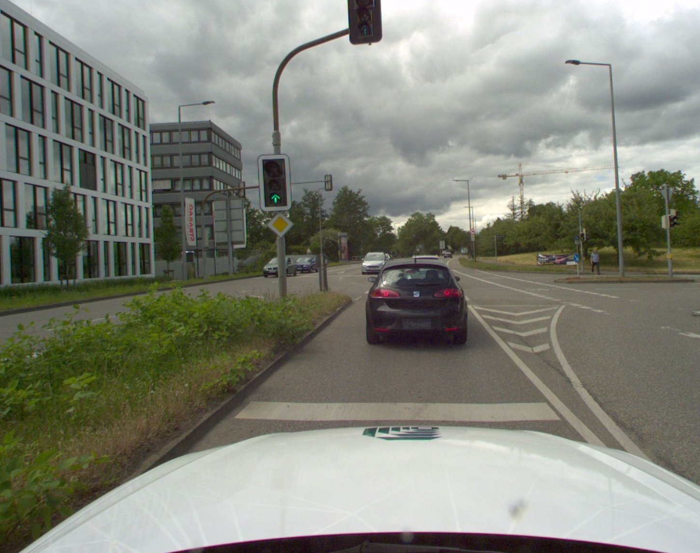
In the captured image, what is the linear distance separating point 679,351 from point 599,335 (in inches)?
60.5

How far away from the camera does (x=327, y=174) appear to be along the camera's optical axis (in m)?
27.3

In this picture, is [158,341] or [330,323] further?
[330,323]

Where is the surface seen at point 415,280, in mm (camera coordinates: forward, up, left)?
(7937, -52, -1152)

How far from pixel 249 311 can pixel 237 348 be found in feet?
2.17

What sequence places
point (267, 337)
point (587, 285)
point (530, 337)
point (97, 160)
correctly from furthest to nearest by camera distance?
point (97, 160)
point (587, 285)
point (530, 337)
point (267, 337)

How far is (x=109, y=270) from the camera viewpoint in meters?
41.4

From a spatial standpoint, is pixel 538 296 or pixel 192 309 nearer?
pixel 192 309

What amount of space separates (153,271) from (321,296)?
39.4 meters

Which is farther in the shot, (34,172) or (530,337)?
(34,172)

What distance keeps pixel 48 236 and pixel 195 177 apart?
40.1 meters

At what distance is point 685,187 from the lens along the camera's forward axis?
161 feet

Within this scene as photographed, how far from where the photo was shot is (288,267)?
1363 inches

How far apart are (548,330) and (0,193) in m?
33.9

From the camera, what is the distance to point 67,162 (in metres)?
36.9

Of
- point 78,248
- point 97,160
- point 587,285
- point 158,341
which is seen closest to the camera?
point 158,341

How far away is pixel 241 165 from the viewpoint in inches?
3100

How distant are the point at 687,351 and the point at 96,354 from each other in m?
7.92

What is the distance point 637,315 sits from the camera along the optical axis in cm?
1017

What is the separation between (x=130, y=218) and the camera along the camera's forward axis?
4528 centimetres

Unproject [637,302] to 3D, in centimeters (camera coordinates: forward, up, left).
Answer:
(1254, -73, -821)

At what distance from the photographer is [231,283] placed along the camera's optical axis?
2855cm

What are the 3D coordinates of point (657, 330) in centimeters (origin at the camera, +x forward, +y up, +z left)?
(828, -101, -581)
